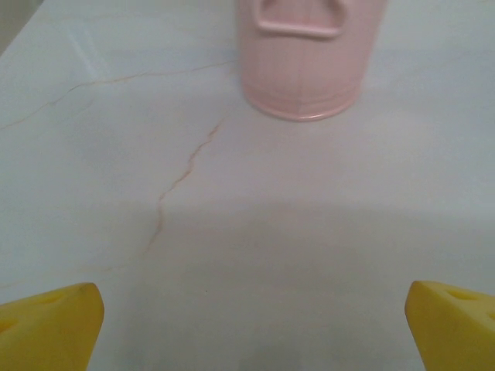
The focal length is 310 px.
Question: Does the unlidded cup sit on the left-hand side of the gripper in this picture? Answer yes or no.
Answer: No.

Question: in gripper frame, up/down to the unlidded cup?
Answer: Estimate: 6.8 centimetres up.

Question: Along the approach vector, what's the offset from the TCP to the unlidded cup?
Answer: Still 10.6 centimetres.

